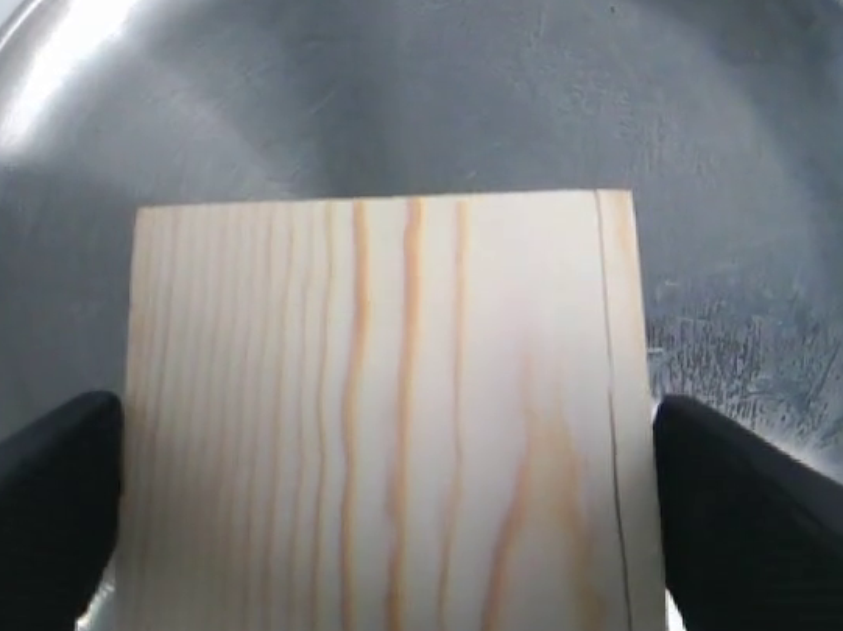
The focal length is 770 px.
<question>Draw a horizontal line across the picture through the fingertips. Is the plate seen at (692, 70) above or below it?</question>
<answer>Above.</answer>
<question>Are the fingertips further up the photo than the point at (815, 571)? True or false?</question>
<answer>True.</answer>
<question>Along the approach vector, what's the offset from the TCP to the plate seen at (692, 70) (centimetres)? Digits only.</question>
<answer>10.2</answer>
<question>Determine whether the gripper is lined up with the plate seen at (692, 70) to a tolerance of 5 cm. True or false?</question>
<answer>False.</answer>
